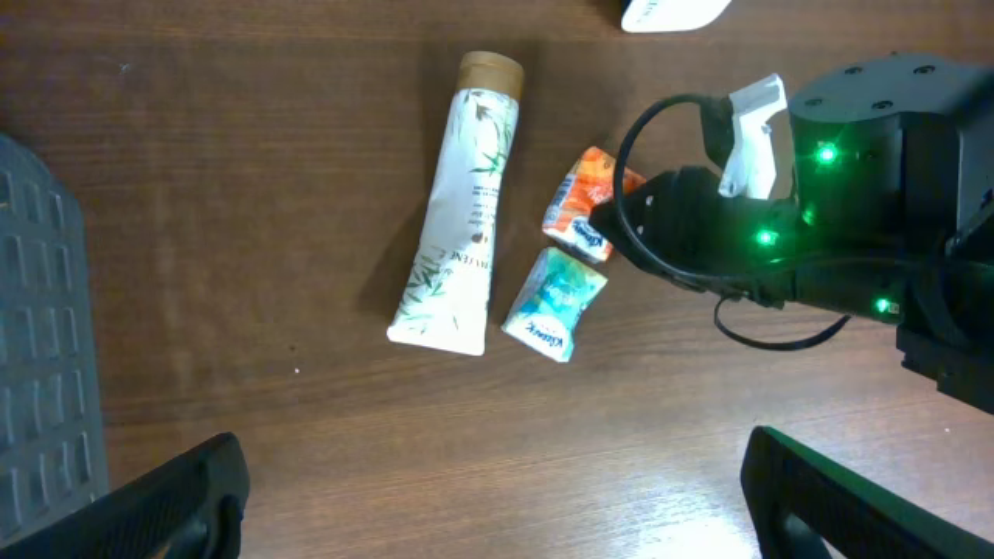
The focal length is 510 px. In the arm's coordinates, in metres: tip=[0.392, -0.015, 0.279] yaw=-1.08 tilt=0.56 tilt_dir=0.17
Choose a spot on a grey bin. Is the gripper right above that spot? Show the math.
Grey bin: at (53, 455)
Where the gripper would land: (421, 353)
Error right in the image ≈ -0.195 m
Error up in the image ≈ -0.047 m
Image right, in the arm's axes = (cos(yaw), sin(yaw)) = (cos(-1.08), sin(-1.08)) = (0.471, -0.882)
Image up, in the arm's axes = (-sin(yaw), cos(yaw)) = (0.882, 0.471)
Move = error right × image right + error up × image up = -0.195 × (0.471, -0.882) + (-0.047) × (0.882, 0.471) = (-0.133, 0.150) m
New position = tip + move = (0.392, -0.015) + (-0.133, 0.150) = (0.259, 0.135) m
Distance to move = √((-0.133)² + 0.150²) = 0.200 m
Lined up (within 0.02 m)? 0.200 ≥ 0.02, so no
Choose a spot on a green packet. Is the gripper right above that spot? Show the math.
Green packet: at (564, 284)
Where the gripper would land: (421, 353)
Error right in the image ≈ 0.100 m
Error up in the image ≈ 0.051 m
Image right, in the arm's axes = (cos(yaw), sin(yaw)) = (cos(-1.08), sin(-1.08)) = (0.471, -0.882)
Image up, in the arm's axes = (-sin(yaw), cos(yaw)) = (0.882, 0.471)
Move = error right × image right + error up × image up = 0.100 × (0.471, -0.882) + 0.051 × (0.882, 0.471) = (0.092, -0.064) m
New position = tip + move = (0.392, -0.015) + (0.092, -0.064) = (0.484, -0.079) m
Distance to move = √(0.092² + (-0.064)²) = 0.112 m
Lined up (within 0.02 m)? 0.112 ≥ 0.02, so no
